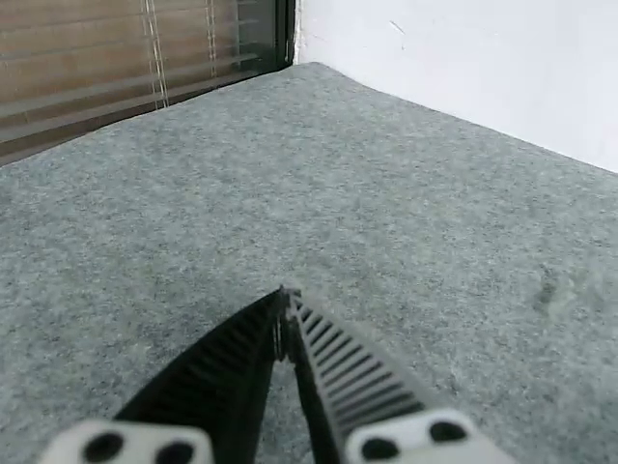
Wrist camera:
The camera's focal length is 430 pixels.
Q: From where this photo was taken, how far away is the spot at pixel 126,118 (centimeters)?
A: Somewhere near 46.5 cm.
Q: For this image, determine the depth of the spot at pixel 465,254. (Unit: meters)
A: 0.299 m, roughly.
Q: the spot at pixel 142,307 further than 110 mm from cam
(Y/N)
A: Y.
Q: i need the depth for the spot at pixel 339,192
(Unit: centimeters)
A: Roughly 35.0 cm.
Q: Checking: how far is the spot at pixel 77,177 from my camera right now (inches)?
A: The spot at pixel 77,177 sits about 13.8 in away.
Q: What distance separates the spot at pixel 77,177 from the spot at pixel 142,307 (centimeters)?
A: About 16.0 cm.
